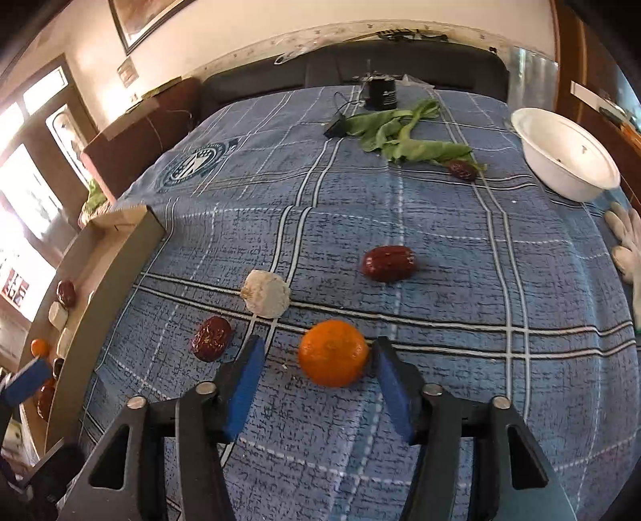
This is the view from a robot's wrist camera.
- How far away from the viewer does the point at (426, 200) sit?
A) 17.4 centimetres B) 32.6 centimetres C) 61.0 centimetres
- A
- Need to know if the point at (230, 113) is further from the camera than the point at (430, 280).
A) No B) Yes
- B
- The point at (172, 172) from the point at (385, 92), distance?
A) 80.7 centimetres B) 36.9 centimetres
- B
